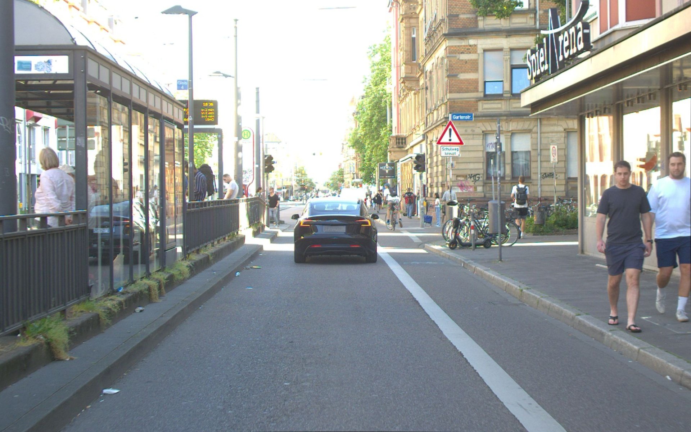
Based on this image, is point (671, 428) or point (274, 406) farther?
point (274, 406)

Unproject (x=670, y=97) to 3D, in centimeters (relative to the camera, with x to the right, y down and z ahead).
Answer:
(532, -185, 2006)

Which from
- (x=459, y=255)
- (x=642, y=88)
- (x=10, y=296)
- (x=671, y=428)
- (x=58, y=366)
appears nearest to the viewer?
(x=671, y=428)

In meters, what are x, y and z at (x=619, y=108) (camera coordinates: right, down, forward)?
(5.25, -1.95, 23.43)

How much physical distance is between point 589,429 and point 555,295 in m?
9.63

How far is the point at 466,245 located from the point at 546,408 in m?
22.7

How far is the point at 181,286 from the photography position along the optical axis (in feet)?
56.7

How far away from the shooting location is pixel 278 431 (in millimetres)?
8070

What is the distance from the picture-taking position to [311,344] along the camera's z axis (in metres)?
12.8

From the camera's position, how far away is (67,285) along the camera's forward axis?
10.7 metres

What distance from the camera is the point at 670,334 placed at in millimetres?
12726

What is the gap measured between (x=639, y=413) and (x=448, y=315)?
7387 millimetres

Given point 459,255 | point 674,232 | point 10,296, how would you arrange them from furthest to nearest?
point 459,255
point 674,232
point 10,296

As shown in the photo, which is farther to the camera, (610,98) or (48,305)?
(610,98)

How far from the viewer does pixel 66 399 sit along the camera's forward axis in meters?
8.31

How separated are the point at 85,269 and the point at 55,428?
417 cm

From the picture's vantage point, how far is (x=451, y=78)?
58.2 metres

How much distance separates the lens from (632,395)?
9.70 meters

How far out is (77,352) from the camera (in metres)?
10.2

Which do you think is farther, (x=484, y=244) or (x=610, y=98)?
(x=484, y=244)

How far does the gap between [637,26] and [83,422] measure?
1444 centimetres

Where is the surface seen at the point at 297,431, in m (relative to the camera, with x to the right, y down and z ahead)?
(-0.30, 1.43, 8.11)

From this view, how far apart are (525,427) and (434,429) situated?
0.62m
